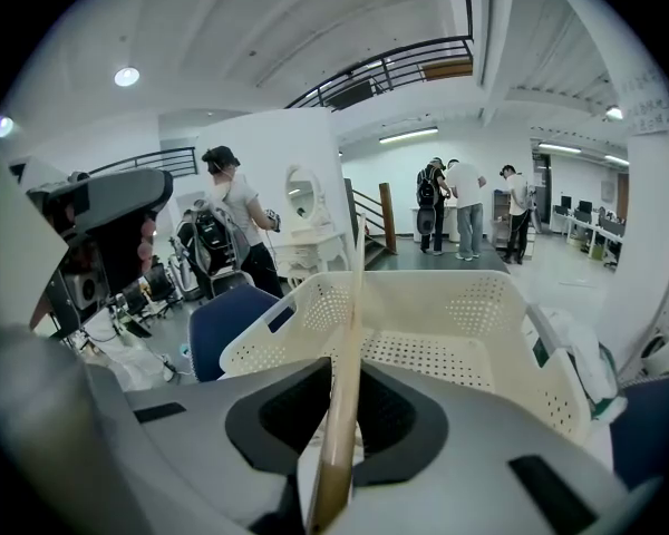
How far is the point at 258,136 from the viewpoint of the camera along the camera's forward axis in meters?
1.862

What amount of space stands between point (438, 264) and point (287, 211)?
2.378 metres

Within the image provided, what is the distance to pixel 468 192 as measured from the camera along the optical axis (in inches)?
72.66

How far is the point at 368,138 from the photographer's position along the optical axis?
3.544 meters

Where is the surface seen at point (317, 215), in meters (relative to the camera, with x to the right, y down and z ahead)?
(-0.198, -0.589, 1.872)

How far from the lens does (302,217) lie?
2039 mm

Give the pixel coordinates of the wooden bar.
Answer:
[348, 352]

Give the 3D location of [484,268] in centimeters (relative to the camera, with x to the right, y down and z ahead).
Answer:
(223.5, -1.4, 199.3)

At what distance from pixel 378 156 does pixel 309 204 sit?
2.930 metres

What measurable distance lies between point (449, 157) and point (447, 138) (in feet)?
1.354

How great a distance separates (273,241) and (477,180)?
2.926m

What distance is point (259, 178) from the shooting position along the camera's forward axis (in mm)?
2169

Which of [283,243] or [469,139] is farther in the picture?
[469,139]

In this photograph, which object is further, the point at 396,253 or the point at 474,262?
the point at 396,253

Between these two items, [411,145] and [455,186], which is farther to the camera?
[411,145]

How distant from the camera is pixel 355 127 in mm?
2555

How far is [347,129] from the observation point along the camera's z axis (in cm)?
264.2

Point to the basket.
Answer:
[482, 308]

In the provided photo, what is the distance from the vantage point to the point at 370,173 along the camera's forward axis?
153.69 inches
